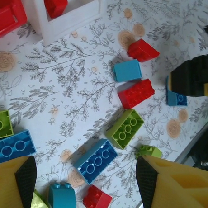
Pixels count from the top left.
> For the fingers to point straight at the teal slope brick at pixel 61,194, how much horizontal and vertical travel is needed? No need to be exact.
3cm to the left, then 14cm down
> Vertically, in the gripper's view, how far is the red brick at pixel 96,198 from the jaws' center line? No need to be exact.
16cm down
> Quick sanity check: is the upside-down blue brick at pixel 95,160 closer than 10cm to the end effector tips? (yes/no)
no
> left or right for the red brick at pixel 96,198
right
